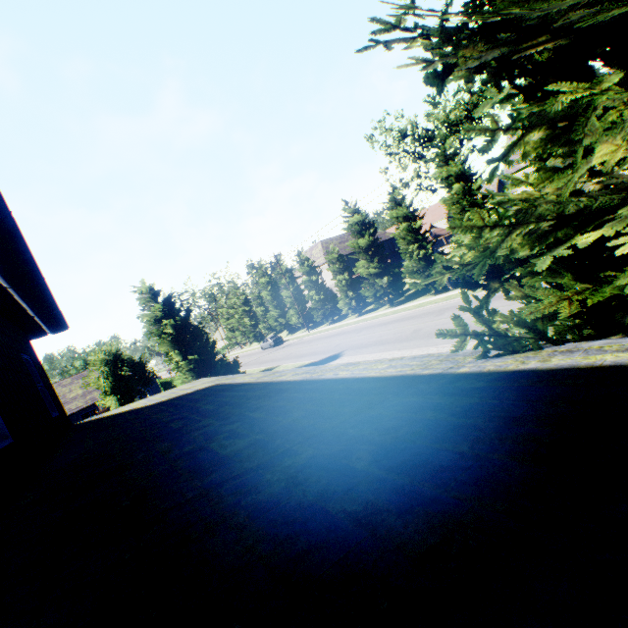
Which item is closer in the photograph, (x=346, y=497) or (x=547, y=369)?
(x=346, y=497)

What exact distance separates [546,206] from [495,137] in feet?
3.12

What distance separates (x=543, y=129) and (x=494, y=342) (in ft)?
7.66

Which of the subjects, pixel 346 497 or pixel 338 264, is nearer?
pixel 346 497

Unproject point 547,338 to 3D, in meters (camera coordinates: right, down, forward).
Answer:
(2.55, 0.26, 3.43)

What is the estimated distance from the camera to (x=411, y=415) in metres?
2.44

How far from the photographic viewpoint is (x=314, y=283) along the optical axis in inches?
1639

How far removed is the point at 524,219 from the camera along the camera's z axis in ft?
11.6

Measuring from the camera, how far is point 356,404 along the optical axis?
3168mm

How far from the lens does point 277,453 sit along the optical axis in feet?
7.77

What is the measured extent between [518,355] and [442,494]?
269cm

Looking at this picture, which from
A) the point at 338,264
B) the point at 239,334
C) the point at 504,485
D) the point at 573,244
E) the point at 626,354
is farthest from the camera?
the point at 239,334

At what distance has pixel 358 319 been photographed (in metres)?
34.8

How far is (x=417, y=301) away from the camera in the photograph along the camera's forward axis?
29172mm

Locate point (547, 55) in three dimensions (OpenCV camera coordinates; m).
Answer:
(2.64, -2.93, 3.55)

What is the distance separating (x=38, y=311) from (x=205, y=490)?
25.9ft

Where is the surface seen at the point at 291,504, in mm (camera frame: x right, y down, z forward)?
(-112, 969, 1595)

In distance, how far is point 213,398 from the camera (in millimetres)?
6695

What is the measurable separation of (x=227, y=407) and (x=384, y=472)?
12.8ft

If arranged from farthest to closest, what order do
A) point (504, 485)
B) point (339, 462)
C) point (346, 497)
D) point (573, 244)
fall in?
point (573, 244) → point (339, 462) → point (346, 497) → point (504, 485)

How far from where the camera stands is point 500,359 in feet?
11.4

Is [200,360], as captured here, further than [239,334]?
No

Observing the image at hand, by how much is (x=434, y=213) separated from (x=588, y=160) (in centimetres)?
8038
